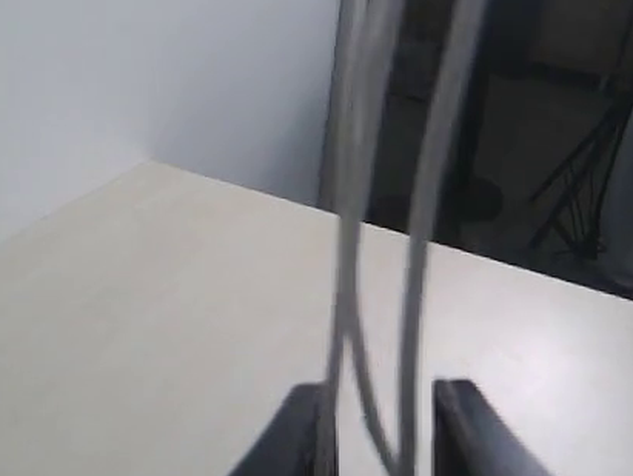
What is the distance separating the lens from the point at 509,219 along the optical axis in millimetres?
2539

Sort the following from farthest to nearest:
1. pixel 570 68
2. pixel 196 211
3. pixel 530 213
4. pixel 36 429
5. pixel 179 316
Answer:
pixel 570 68
pixel 530 213
pixel 196 211
pixel 179 316
pixel 36 429

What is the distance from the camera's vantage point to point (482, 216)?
253.3 centimetres

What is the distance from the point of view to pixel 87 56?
0.699 m

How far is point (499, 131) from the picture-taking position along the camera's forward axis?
322.1cm

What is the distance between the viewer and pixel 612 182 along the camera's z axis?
213.1 cm

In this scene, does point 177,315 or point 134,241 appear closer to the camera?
point 177,315

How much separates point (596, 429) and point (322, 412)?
0.497 metres

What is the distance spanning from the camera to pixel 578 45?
330.6cm

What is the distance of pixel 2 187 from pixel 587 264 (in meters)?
1.883

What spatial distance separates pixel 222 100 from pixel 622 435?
2.047ft

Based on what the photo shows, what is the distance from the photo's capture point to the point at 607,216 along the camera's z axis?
2.141 metres

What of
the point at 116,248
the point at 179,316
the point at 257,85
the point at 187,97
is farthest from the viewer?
the point at 257,85

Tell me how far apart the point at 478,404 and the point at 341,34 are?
1.190 meters

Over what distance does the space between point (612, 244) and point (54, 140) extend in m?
1.761

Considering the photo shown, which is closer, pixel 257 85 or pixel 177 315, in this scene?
pixel 177 315

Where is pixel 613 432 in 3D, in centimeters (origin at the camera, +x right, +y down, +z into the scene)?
(21.7, 14.2, 54.4)

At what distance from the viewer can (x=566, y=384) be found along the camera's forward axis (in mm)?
587

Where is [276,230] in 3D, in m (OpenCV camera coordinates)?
(-0.040, -0.008, 0.759)

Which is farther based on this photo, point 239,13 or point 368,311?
point 239,13

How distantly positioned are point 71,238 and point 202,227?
11.7cm

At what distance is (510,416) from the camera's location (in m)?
0.547

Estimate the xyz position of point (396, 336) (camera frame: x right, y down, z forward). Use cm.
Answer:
(6.6, 8.1, 62.0)
